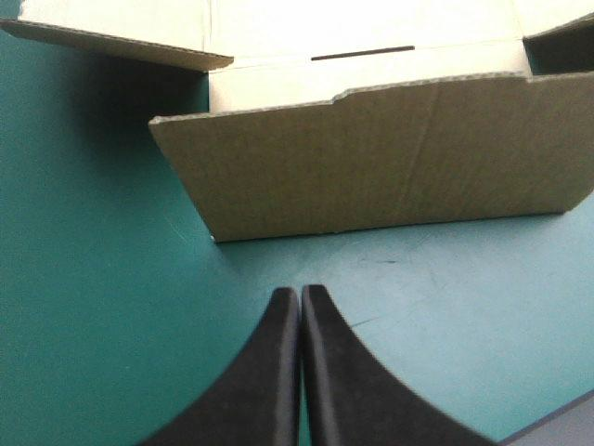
<question>Which is farther from the spot the photo was taken from, the surface at column 269, row 172 or the surface at column 511, row 33?</question>
<answer>the surface at column 511, row 33</answer>
<question>Which is farther from the spot the photo was taken from, the surface at column 296, row 213 or the surface at column 528, row 43?</question>
<answer>the surface at column 528, row 43</answer>
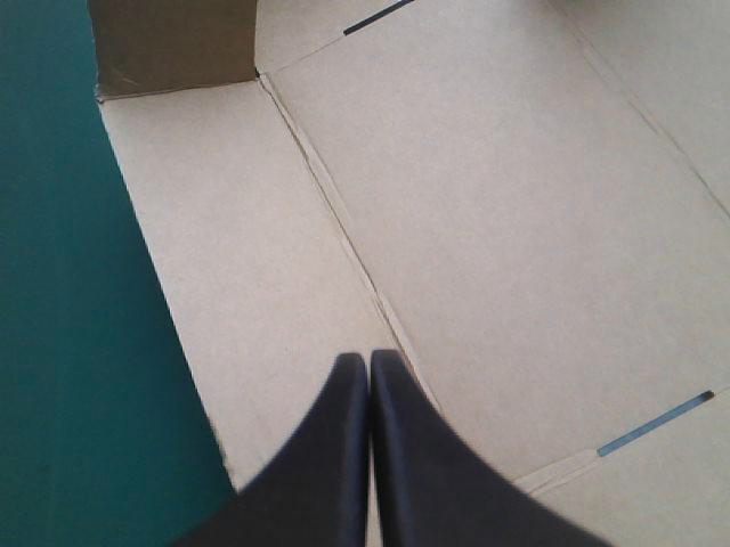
<question>Which is farther from the spot the photo was taken from, the surface at column 461, row 205 or the surface at column 616, row 484?</question>
<answer>the surface at column 461, row 205</answer>
<question>Which is farther from the spot the photo was taken from, the surface at column 371, row 147 or the surface at column 488, row 471?</question>
<answer>the surface at column 371, row 147</answer>
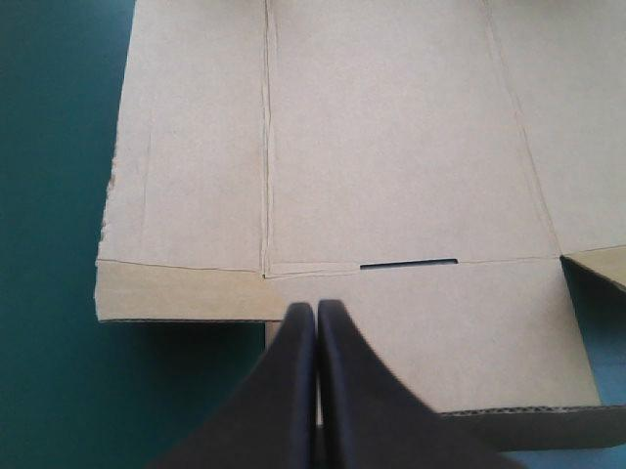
<question>Which is farther from the spot the photo was taken from, the surface at column 226, row 29 or the surface at column 490, row 389?</question>
<answer>the surface at column 226, row 29</answer>
